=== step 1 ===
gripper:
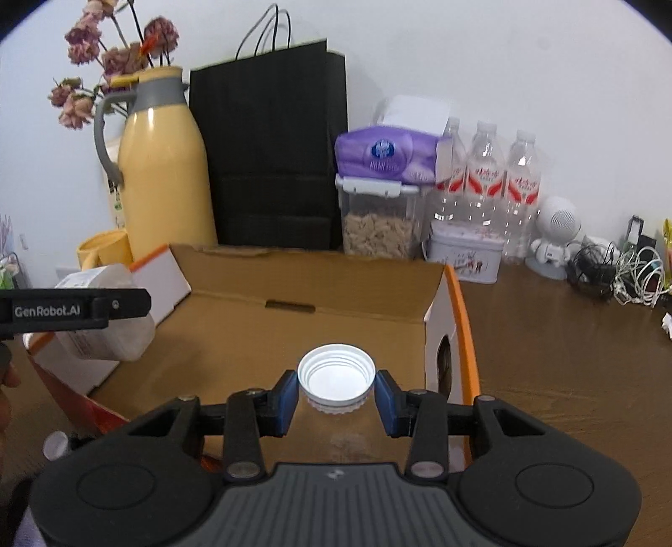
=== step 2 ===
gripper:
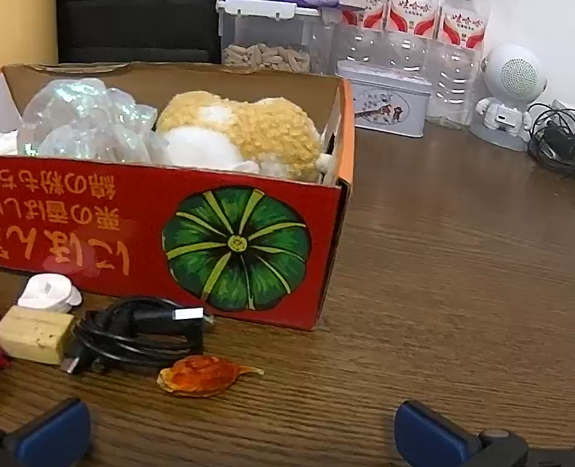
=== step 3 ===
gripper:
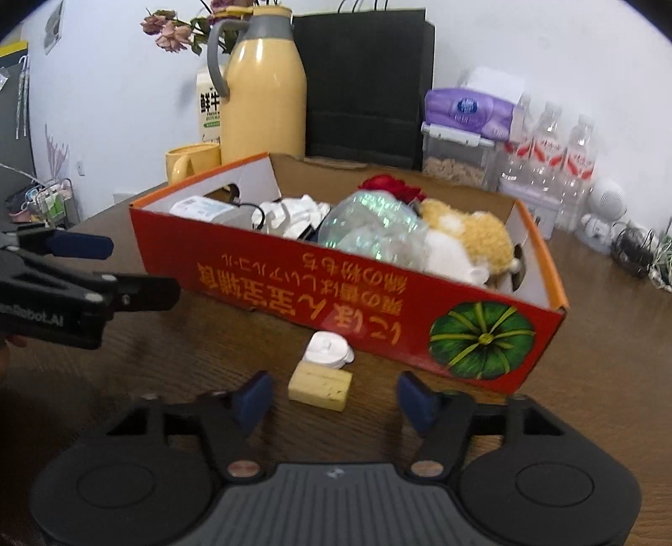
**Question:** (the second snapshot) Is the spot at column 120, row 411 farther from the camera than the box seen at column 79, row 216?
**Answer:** No.

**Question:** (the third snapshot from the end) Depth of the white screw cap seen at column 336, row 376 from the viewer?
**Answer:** The z-distance from the camera to the white screw cap seen at column 336, row 376 is 14.6 centimeters.

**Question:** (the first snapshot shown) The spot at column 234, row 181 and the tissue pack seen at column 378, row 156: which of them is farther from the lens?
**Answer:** Between the spot at column 234, row 181 and the tissue pack seen at column 378, row 156, the one lying at greater depth is the spot at column 234, row 181.

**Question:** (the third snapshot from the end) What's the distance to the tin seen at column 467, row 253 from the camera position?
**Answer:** Looking through the camera, the tin seen at column 467, row 253 is about 39.3 centimeters away.

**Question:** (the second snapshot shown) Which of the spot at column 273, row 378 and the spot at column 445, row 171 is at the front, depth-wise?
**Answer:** Between the spot at column 273, row 378 and the spot at column 445, row 171, the one more in the foreground is the spot at column 273, row 378.

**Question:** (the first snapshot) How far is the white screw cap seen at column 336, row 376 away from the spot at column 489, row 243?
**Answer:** The Euclidean distance from the white screw cap seen at column 336, row 376 to the spot at column 489, row 243 measures 33.3 centimeters.

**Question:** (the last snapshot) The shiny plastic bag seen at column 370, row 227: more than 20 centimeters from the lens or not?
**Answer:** No.

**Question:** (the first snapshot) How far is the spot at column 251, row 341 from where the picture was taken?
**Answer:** The camera depth at the spot at column 251, row 341 is 29.9 centimeters.

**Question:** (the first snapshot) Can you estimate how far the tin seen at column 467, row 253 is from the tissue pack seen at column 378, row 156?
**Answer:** distance from the tissue pack seen at column 378, row 156 to the tin seen at column 467, row 253 is roughly 17.2 centimeters

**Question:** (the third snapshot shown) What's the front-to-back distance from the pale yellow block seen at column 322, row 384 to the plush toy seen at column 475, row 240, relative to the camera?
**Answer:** Measured from the camera, the plush toy seen at column 475, row 240 sits behind the pale yellow block seen at column 322, row 384 by 6.5 centimeters.

